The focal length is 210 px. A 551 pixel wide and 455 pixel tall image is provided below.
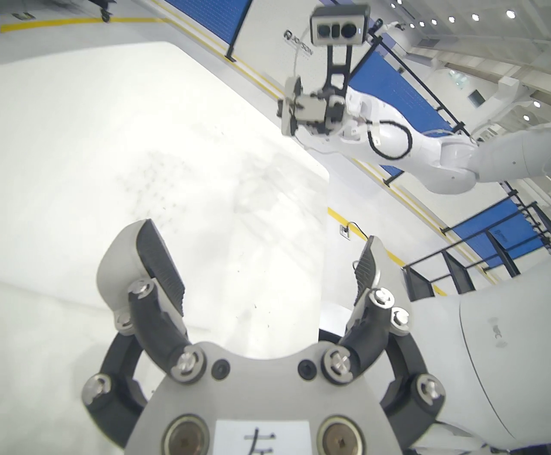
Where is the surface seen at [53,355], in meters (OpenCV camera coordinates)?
(-0.174, 0.103, 0.150)

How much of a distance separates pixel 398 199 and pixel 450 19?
421.3 cm

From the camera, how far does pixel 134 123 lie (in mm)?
315

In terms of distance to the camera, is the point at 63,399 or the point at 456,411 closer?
the point at 63,399

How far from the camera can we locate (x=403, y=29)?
13.876 ft

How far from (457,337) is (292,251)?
0.271 metres

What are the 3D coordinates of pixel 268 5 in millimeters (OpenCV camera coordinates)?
(6, -2709, 2316)

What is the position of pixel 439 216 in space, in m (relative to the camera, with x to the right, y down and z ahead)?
(3.224, -0.227, 3.726)

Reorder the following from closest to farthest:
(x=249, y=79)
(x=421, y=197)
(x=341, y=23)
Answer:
(x=341, y=23)
(x=249, y=79)
(x=421, y=197)

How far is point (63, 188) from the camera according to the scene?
8.41 inches

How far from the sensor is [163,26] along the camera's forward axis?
2254 millimetres

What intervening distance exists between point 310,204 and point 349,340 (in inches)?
17.47

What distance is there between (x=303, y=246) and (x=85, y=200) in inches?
13.12

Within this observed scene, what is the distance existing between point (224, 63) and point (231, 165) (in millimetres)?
3163

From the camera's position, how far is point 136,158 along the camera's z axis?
28.4 centimetres

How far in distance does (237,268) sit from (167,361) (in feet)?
0.747

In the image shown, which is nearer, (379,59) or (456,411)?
(456,411)

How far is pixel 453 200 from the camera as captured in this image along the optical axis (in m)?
3.462

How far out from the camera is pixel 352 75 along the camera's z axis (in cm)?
262.2

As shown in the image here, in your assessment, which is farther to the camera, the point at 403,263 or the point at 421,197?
the point at 421,197

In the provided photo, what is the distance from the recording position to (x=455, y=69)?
3.727 metres

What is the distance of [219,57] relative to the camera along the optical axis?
2.710m

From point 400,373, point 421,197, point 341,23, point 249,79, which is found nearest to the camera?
point 400,373
